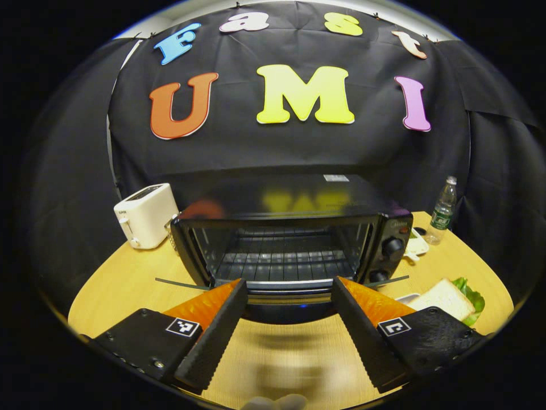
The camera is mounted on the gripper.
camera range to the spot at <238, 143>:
55.0 cm
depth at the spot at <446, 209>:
28.8 cm
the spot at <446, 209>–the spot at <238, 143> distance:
63.9 cm
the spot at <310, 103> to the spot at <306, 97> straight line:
3.4 cm
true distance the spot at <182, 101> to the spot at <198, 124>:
15.1 cm
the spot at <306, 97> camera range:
50.4 cm
